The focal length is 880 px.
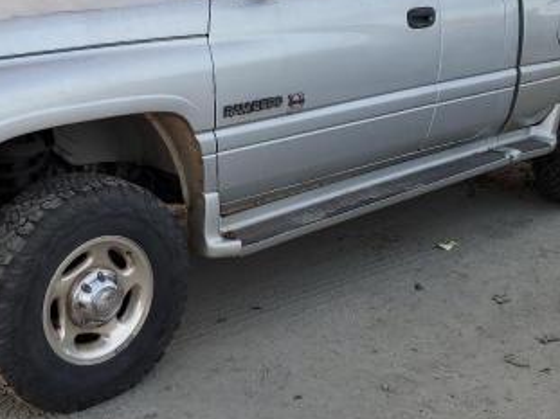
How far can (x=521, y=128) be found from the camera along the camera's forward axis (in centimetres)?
504

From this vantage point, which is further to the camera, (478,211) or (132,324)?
(478,211)

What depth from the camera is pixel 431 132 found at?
14.0ft

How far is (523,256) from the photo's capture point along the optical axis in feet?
15.7

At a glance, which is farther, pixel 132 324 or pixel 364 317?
pixel 364 317

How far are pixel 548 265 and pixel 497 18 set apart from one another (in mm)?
1279

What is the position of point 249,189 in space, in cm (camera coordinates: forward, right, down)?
(348, -12, -8)

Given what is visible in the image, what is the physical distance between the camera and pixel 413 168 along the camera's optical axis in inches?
171

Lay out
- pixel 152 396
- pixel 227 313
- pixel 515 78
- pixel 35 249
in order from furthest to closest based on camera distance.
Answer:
pixel 515 78, pixel 227 313, pixel 152 396, pixel 35 249

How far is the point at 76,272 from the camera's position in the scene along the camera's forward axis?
297cm

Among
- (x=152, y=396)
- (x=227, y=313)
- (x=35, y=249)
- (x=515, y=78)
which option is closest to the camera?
(x=35, y=249)

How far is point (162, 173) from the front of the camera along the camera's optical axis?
3632 millimetres

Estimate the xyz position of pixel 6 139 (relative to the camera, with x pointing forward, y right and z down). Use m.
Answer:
(2.63, -0.84, -0.21)

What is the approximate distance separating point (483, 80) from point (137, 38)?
6.94ft

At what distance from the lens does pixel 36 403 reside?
2967 mm

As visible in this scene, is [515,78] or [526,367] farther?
[515,78]

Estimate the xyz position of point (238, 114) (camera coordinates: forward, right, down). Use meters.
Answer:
(3.29, -0.16, -0.36)

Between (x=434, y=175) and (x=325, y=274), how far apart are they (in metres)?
0.72

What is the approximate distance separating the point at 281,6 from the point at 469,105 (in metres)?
1.40

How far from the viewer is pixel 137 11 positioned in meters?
2.99

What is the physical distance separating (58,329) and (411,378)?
135 centimetres

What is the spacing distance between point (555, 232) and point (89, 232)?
3129 millimetres

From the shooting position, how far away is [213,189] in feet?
10.9
